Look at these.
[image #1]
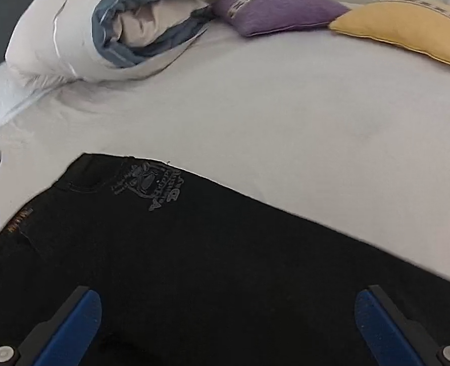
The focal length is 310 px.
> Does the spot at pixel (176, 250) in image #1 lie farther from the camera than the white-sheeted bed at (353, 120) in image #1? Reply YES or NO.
NO
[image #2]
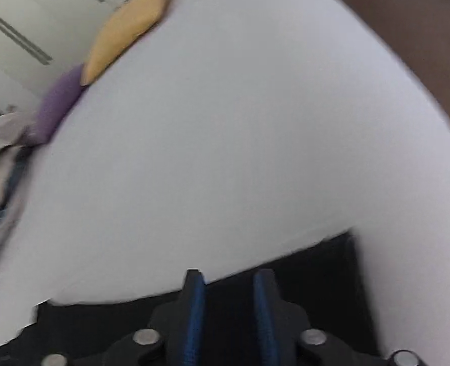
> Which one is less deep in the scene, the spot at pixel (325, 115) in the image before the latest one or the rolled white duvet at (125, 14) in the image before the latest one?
The spot at pixel (325, 115) in the image before the latest one
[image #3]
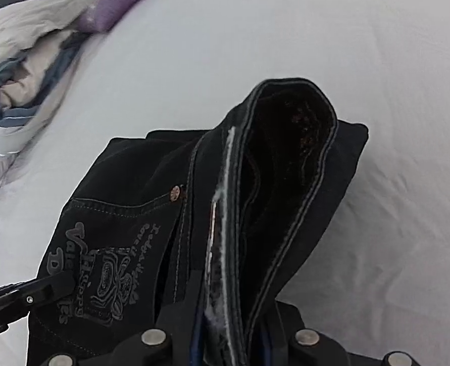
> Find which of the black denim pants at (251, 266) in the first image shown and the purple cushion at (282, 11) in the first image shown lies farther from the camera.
The purple cushion
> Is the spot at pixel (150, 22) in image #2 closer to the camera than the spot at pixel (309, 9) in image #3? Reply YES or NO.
NO
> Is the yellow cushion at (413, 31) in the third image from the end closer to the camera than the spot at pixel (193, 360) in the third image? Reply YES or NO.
NO
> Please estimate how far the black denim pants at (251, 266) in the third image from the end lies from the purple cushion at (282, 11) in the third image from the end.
About 29.8 inches
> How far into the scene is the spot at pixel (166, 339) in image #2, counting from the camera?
About 3.0 inches
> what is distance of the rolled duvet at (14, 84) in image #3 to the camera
About 26.7 inches
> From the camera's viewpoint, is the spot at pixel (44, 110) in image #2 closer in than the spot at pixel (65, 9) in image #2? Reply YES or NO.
YES
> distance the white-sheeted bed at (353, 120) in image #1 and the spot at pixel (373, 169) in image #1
About 4.5 inches
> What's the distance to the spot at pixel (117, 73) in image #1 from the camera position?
About 25.1 inches
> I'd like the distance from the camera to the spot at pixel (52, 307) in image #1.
About 10.5 inches
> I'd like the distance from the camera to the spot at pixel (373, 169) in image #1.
About 14.1 inches
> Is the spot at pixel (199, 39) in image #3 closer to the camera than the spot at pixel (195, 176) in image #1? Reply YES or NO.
NO
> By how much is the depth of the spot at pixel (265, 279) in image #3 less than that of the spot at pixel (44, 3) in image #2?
71.7 inches
